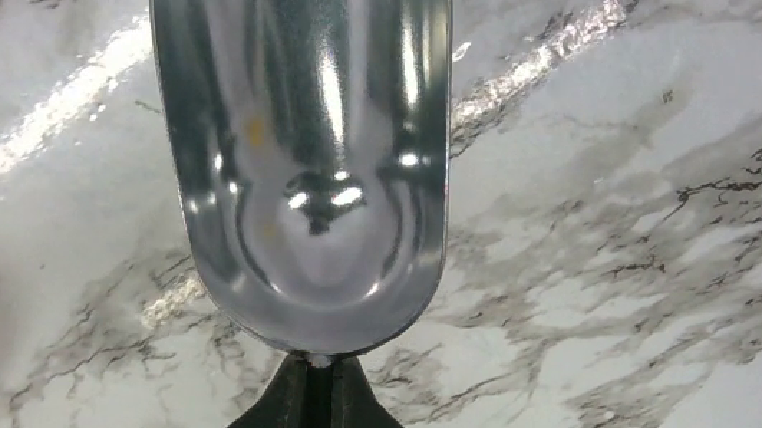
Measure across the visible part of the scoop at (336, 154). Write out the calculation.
Physical span ≈ 6.1 cm
Opposite edges: (174, 154), (447, 154)
Span in pixels = 447 - 174 = 273 px
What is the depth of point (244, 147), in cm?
12.1
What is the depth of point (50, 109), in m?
0.175
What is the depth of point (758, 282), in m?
0.210
